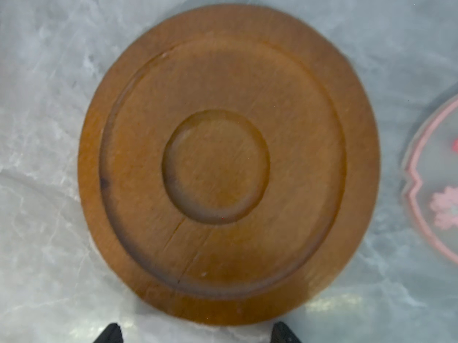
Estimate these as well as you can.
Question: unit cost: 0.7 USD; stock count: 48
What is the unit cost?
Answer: The unit cost is 0.7 USD.

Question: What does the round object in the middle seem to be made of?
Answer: It seems to be made of wood.

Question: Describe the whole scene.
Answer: A round brown piece with a raised rim and a circular recess in its center lies on a grey, marbled surface. At the right edge, part of a clear or pale item with a pink border and pink flower shapes is visible. Two dark tips, likely the gripper's fingers, show at the bottom edge.

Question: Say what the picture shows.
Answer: The picture shows a round brown coaster-like disc on a grey marbled surface, with part of a pink-edged item beside it.

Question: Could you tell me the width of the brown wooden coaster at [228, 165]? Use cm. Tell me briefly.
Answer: 11.2 cm or so.

